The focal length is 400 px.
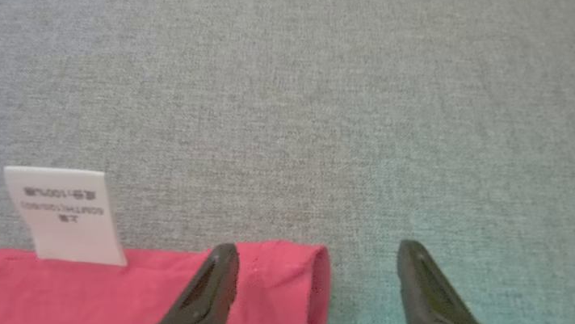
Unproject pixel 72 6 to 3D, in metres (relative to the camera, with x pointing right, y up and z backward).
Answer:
(-0.098, 0.071, -0.199)

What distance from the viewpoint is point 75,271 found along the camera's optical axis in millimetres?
120

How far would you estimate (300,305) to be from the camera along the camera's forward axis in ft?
0.349

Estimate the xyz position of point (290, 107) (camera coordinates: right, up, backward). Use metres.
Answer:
(0.001, 0.020, -0.158)

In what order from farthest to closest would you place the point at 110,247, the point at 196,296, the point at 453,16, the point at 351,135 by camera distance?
1. the point at 453,16
2. the point at 351,135
3. the point at 110,247
4. the point at 196,296

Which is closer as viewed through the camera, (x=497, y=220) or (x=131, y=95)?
(x=497, y=220)

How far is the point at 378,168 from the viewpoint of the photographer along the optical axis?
14.2cm

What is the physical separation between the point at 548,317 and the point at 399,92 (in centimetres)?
9.6

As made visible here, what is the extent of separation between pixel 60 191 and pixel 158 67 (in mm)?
79

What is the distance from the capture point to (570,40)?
0.180m

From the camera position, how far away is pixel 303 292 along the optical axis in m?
0.108

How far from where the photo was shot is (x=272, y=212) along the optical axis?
133 mm

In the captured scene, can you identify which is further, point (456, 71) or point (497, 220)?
point (456, 71)

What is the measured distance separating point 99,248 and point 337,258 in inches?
2.82

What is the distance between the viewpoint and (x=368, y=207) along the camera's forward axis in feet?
0.438

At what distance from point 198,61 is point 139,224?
0.244 ft

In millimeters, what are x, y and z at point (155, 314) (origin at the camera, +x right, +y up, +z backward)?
(-39, -44, -113)

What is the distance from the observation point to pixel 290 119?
0.507 ft

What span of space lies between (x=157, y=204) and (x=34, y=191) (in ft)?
0.121

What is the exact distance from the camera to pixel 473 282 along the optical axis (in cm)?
11.8

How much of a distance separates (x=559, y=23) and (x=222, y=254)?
0.621ft

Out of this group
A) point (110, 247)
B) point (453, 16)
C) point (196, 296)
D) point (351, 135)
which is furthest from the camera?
point (453, 16)

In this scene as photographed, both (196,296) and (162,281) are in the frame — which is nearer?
(196,296)
